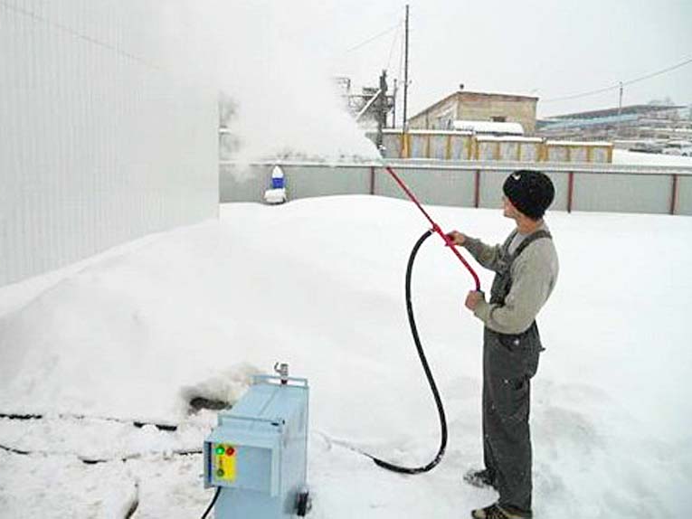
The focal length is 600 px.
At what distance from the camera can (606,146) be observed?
22711 millimetres

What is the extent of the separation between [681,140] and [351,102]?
5.34 meters

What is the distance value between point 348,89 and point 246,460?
6.30 m

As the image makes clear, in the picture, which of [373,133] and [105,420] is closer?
[105,420]

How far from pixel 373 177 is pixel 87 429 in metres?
14.6

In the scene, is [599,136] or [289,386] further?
[599,136]

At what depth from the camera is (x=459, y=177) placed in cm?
1726

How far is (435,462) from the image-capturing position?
3.12 metres

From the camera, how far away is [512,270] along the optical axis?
2610 mm

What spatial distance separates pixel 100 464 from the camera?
9.99 ft

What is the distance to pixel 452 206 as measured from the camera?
1731cm

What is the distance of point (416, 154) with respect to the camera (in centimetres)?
2257

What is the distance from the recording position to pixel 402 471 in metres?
3.12

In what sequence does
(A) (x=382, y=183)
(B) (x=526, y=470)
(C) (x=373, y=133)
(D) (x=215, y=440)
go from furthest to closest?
(C) (x=373, y=133) → (A) (x=382, y=183) → (B) (x=526, y=470) → (D) (x=215, y=440)

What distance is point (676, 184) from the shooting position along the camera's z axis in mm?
16744

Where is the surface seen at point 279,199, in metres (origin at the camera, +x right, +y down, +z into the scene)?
(-1.80, -1.64, 16.41)

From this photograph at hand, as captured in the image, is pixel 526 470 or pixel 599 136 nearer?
pixel 526 470

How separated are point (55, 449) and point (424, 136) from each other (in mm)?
20422

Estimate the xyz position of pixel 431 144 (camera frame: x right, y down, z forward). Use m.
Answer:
(3.23, -4.33, 22.55)

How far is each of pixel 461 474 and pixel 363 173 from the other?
1480 centimetres

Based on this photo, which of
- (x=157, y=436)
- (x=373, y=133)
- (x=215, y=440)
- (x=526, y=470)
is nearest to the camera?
(x=215, y=440)

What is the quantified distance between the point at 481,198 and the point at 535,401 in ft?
45.5

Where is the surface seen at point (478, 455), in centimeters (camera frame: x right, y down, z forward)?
(73, 108, 333)
